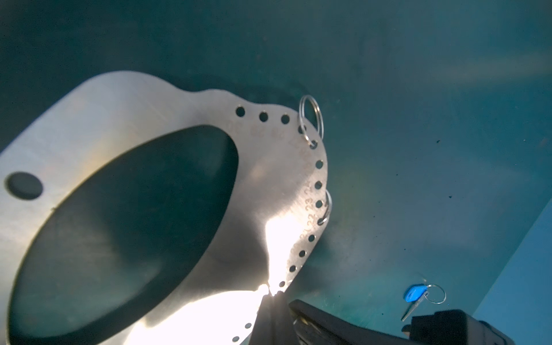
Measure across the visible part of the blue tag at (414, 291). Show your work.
Real size ≈ 3.1 cm
Endpoints: (406, 301), (422, 284)
Apparent size = √((422 - 406)² + (301 - 284)²) = 23 px
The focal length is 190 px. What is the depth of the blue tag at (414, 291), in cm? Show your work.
Depth = focal length × real size / apparent size = 190 × 3.1 / 23 = 25.6 cm
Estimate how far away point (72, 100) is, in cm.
6.0
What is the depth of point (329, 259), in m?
0.15
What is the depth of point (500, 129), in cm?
19.7
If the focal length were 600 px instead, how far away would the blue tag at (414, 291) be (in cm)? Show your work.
Depth = focal length × real size / apparent size = 600 × 3.1 / 23 = 80.9 cm
